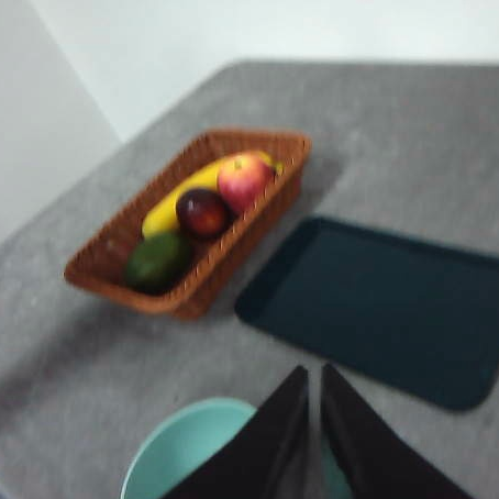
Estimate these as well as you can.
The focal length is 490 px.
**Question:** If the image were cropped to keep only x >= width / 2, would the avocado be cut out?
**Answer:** Yes

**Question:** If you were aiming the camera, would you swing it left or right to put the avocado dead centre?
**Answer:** Left

